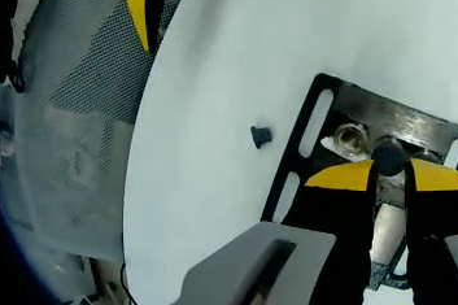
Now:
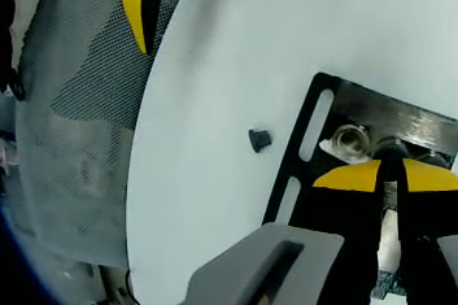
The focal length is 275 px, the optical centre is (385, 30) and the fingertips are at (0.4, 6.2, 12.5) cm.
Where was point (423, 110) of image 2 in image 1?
[418, 112]
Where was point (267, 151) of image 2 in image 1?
[268, 147]
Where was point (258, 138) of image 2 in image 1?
[260, 134]
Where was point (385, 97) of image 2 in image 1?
[382, 98]
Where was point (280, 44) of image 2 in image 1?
[283, 45]
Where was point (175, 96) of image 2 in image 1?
[176, 93]
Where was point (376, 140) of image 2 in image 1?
[374, 139]
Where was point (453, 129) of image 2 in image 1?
[445, 129]
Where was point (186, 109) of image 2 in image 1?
[187, 106]
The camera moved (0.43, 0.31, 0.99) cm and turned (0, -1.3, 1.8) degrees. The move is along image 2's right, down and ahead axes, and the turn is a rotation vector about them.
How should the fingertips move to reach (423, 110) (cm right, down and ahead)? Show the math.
Match in image 1: (418, 112)
Lens distortion: small
With the camera's turn undone = (418, 112) rotated by (0, 1.3, -1.8) degrees = (427, 111)
Shift in x = 427 - 423 = 4 px, too small to triangulate
Estimated depth ≈ 15.3 cm
Right of the camera ≈ 2.2 cm
Down from the camera ≈ 4.6 cm
From the fingertips = (right, down, depth) - fingertips = (2.2, 4.6, 15.3) - (0.4, 6.2, 12.5) = (1.8, -1.6, 2.8) cm
Is that point where the fingertips would close? no
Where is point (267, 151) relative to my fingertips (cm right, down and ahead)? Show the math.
Match in image 1: (268, 147)
Lens distortion: too large to triangulate
Estimated depth ≈ 18.6 cm
Right of the camera ≈ -9.2 cm
Down from the camera ≈ 9.4 cm
From the fingertips = (right, down, depth) - fingertips = (-9.2, 9.4, 18.6) - (0.4, 6.2, 12.5) = (-9.6, 3.2, 6.1) cm
Is that point where the fingertips would close? no
